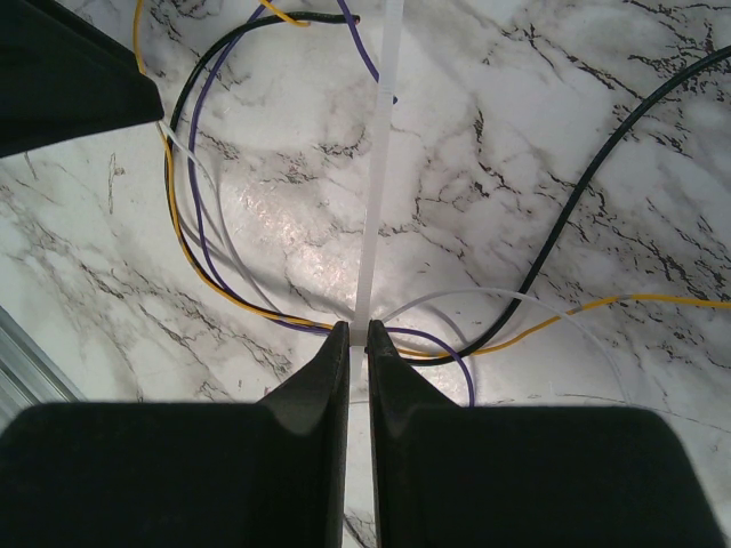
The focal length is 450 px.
Comparing how far the surface at column 103, row 337 and the surface at column 487, row 224 are from the camera, the nearer is the surface at column 487, row 224.
Between the surface at column 581, row 225 and the surface at column 233, row 45, the lens is nearest to the surface at column 581, row 225.
Along the camera's viewing axis, the surface at column 173, row 81 is 0.183m out.
The photo places the surface at column 705, row 89 at a depth of 0.127m.
The distance between the lens and the surface at column 217, row 297 is 0.204m.
